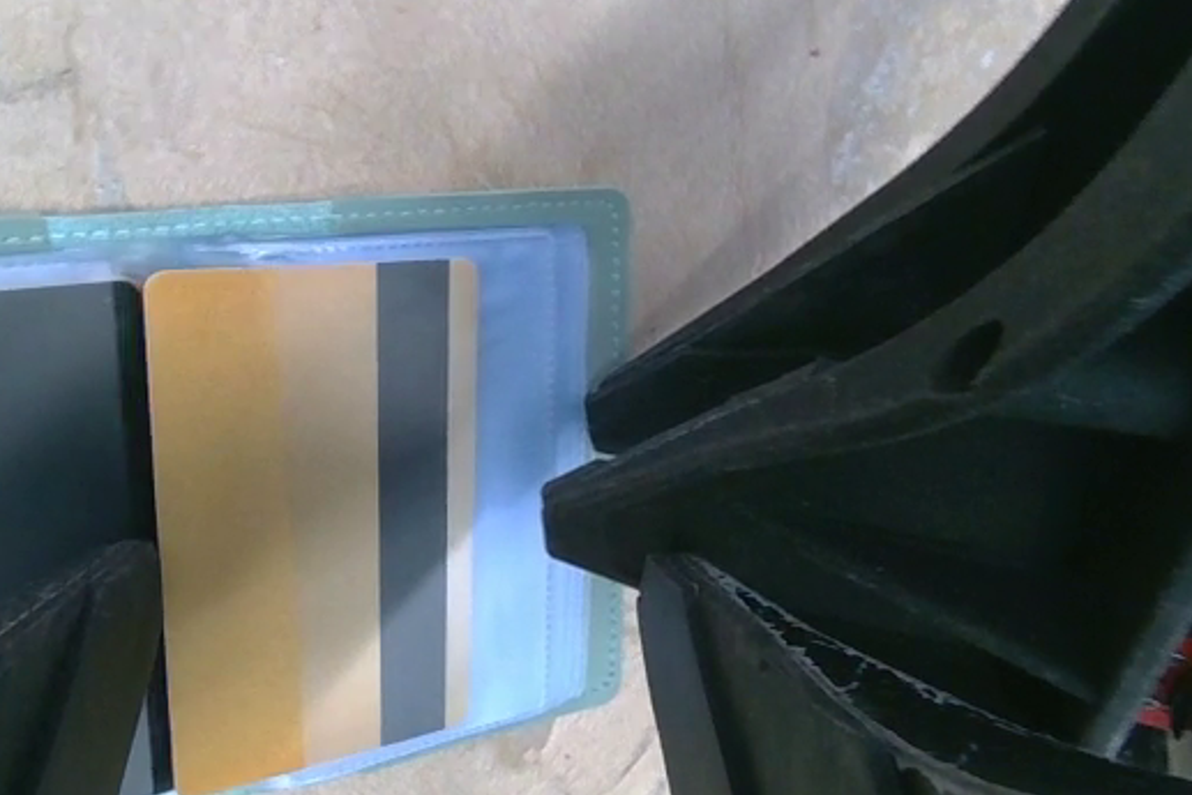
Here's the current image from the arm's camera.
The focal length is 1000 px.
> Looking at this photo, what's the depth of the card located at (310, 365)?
6.4 in
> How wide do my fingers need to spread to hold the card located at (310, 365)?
2.2 in
